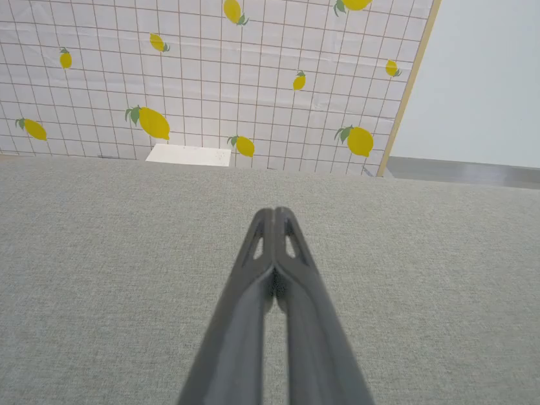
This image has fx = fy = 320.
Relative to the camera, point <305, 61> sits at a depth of 80.2 centimeters.
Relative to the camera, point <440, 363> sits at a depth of 21.4 centimeters.
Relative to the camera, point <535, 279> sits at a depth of 28.9 centimeters.
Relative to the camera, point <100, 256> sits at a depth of 26.2 centimeters.
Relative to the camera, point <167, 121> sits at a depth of 88.4 centimeters.
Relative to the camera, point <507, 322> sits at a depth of 24.6 centimeters.
